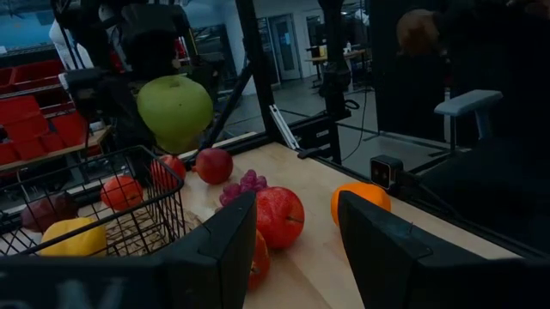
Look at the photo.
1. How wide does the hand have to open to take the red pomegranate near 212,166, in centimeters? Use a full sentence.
The span of the red pomegranate near 212,166 from edge to edge is 8.3 centimeters.
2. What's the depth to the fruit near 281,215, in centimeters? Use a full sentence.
In camera coordinates, the fruit near 281,215 has a depth of 35.7 centimeters.
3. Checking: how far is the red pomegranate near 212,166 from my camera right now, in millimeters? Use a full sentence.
In camera coordinates, the red pomegranate near 212,166 has a depth of 601 millimeters.
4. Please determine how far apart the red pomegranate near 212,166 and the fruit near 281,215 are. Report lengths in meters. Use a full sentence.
The fruit near 281,215 lies at a distance from the red pomegranate near 212,166 of about 0.288 meters.
